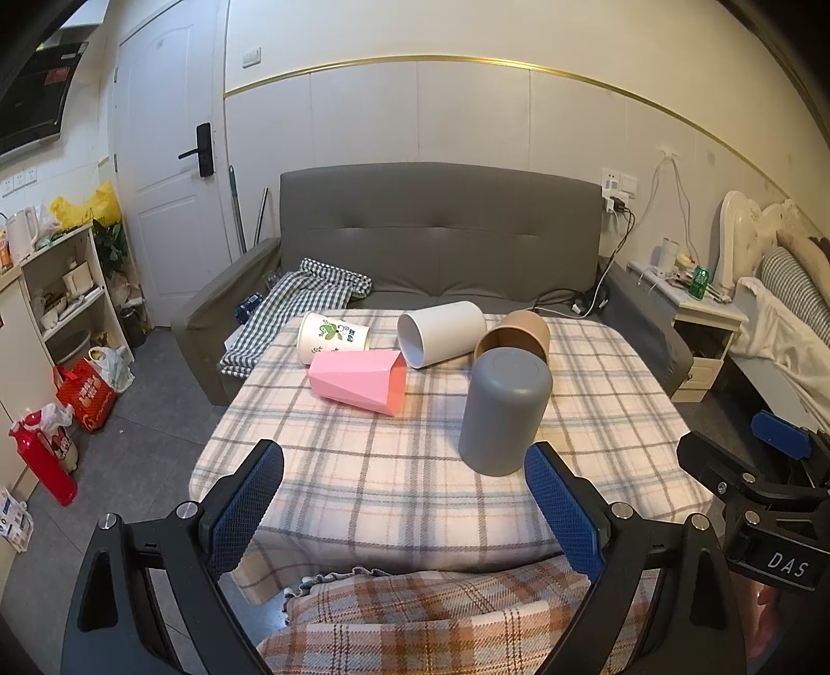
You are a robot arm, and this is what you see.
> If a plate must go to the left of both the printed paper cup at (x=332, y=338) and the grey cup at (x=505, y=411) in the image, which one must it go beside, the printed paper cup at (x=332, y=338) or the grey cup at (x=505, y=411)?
the printed paper cup
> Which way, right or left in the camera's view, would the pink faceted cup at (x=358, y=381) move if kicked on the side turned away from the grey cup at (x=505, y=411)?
right
